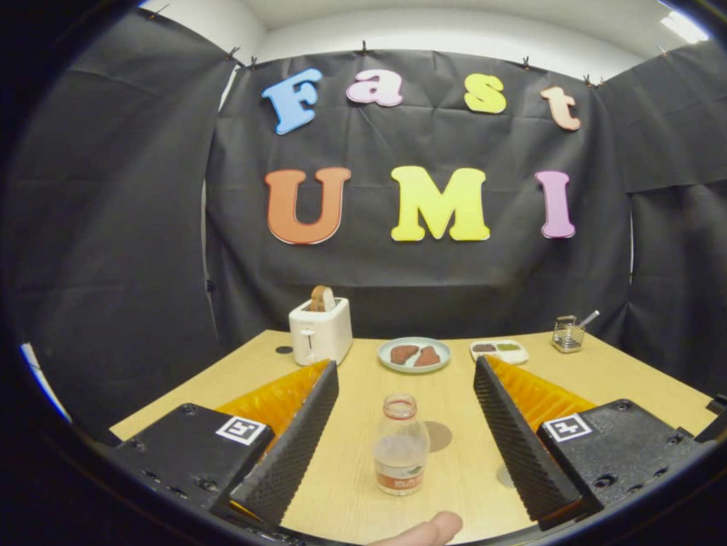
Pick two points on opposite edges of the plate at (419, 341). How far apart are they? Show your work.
Actual span: about 18.6 cm
Edge pixels: (377, 355), (450, 355)
Apparent span = 450 - 377 = 73 px
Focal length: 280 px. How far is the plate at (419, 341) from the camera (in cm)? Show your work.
Depth = focal length * actual span / apparent span = 280 * 18.6 / 73 = 71.3 cm
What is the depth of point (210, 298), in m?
0.854
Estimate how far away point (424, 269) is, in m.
0.892
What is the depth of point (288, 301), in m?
0.868
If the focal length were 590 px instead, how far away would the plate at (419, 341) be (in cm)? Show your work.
Depth = focal length * actual span / apparent span = 590 * 18.6 / 73 = 150.3 cm
